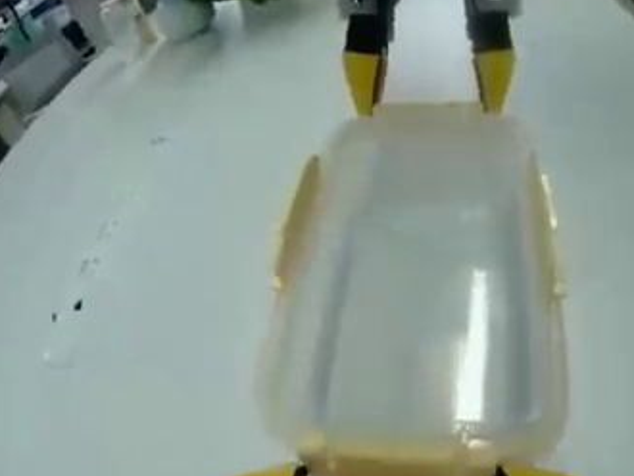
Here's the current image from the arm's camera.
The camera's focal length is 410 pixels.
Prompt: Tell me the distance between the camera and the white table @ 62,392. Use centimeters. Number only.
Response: 25.1

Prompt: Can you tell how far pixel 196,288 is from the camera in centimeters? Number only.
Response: 27.2

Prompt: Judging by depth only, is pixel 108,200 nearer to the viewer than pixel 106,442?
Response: No

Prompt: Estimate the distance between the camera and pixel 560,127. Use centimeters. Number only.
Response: 27.9

